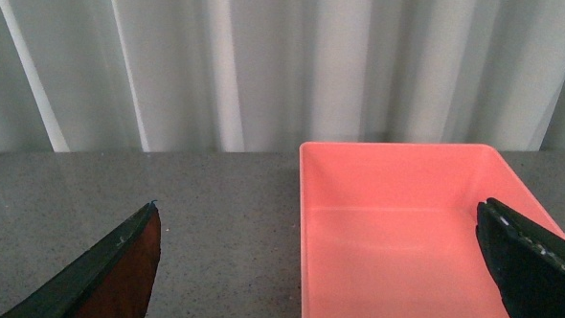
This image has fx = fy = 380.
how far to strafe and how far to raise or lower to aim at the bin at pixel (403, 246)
0.147 m to the right / 0.299 m down

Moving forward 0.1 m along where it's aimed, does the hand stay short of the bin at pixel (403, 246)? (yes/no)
yes

